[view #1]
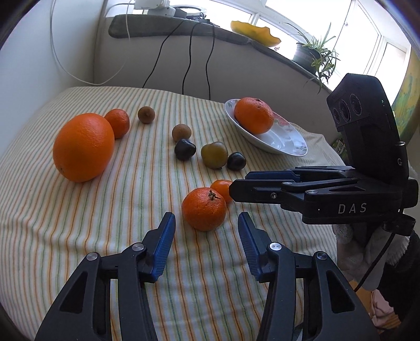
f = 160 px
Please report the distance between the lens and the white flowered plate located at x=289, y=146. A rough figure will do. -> Around 282 mm
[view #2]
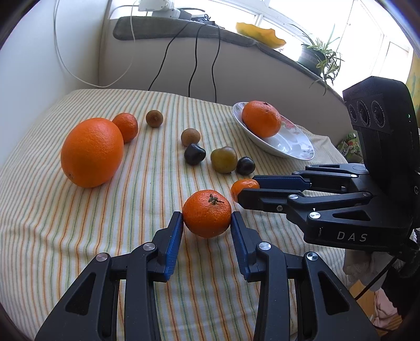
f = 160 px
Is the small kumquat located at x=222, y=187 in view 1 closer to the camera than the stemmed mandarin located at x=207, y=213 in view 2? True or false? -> False
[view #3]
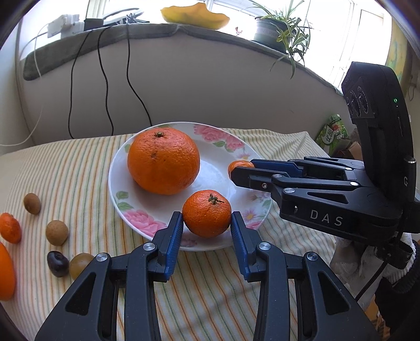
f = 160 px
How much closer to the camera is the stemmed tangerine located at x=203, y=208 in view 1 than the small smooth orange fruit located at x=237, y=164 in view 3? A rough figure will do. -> 31 mm
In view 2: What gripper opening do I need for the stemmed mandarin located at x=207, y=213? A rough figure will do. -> Around 36 mm
